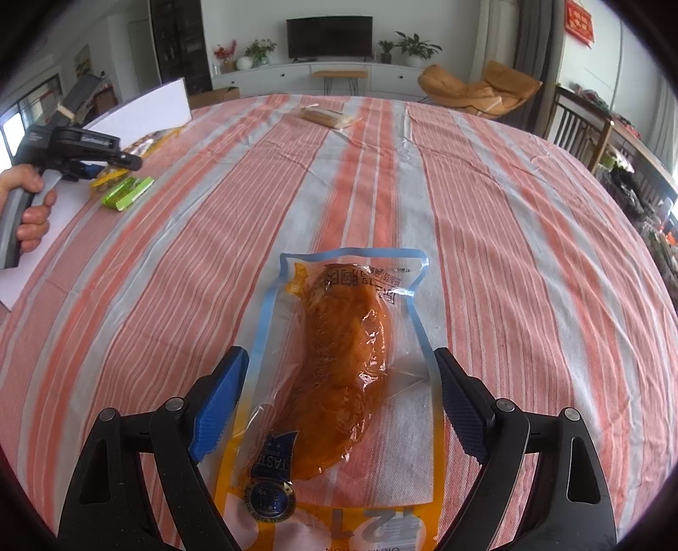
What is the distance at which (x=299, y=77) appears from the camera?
6.735ft

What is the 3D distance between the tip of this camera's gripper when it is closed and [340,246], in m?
0.066

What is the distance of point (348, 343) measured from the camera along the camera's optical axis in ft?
0.337

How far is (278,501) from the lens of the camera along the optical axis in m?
0.065

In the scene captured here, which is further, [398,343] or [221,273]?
[221,273]

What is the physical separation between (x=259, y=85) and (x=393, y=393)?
3.095m

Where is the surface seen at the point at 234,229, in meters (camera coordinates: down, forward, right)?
(-0.037, 0.177, -0.072)

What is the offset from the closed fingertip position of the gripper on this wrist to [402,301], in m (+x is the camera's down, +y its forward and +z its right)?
(-0.025, 0.008, 0.035)

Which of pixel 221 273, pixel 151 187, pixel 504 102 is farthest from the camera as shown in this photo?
pixel 504 102

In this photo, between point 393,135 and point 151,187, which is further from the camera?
point 393,135

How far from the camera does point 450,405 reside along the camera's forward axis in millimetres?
86

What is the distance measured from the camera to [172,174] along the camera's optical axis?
0.246 metres

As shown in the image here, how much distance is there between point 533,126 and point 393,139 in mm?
2346

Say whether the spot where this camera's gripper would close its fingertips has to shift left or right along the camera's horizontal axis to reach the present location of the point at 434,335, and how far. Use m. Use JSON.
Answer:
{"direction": "right", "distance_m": 0.049}

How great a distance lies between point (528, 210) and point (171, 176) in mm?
379

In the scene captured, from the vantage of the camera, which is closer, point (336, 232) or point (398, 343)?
point (398, 343)

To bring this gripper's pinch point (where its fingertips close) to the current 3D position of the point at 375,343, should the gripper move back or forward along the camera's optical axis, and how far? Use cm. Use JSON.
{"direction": "back", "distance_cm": 2.2}

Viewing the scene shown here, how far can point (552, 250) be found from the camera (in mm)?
161

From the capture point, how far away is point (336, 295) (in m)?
0.118

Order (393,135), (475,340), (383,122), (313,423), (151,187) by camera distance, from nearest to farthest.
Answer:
(313,423)
(475,340)
(151,187)
(393,135)
(383,122)

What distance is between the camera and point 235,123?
0.338 metres

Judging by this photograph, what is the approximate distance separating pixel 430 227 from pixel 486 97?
1.647m

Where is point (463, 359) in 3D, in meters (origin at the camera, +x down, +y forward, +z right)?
(0.039, 0.115, 0.064)

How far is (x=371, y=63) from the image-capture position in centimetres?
184.1

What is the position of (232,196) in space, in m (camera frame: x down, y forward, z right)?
(-0.071, 0.203, -0.087)

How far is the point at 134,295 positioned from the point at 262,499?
15.1 centimetres

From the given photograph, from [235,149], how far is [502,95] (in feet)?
6.291
